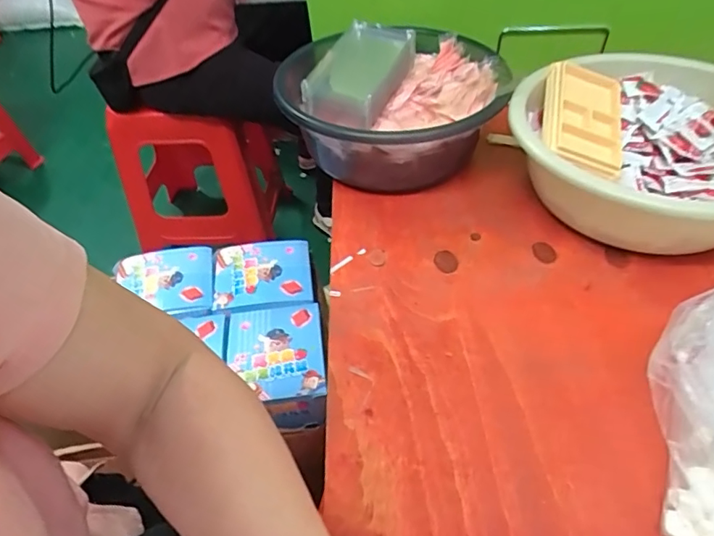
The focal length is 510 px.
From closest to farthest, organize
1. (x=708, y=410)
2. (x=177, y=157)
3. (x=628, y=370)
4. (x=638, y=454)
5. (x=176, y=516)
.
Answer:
(x=176, y=516)
(x=708, y=410)
(x=638, y=454)
(x=628, y=370)
(x=177, y=157)

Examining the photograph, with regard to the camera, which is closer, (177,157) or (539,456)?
(539,456)

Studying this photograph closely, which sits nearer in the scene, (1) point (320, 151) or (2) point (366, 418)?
(2) point (366, 418)

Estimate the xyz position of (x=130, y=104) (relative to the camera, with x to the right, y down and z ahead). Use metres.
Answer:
(-0.492, -0.356, 1.110)

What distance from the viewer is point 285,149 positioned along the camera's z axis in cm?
175.0

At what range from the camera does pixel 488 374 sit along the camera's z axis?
42.6 cm

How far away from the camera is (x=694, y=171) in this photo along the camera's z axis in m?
0.532

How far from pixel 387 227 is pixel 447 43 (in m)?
0.269

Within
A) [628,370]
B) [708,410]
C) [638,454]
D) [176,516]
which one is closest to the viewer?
[176,516]

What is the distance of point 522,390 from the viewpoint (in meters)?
0.414

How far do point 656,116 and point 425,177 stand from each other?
10.42 inches

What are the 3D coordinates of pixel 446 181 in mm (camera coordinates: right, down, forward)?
(105, -102, 602)

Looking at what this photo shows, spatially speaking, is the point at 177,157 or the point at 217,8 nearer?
the point at 217,8

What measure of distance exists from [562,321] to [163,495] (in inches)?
13.67

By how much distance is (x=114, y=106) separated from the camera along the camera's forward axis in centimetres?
111.4

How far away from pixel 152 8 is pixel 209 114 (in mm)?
235

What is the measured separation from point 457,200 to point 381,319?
7.52 inches

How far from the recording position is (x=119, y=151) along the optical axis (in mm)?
1193

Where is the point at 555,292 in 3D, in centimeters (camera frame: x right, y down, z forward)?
(18.6, 2.3, 48.1)

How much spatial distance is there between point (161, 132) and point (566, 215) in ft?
3.088

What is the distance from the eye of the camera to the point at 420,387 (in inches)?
16.46

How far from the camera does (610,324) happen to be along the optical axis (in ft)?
1.481

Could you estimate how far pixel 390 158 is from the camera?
1.757 ft
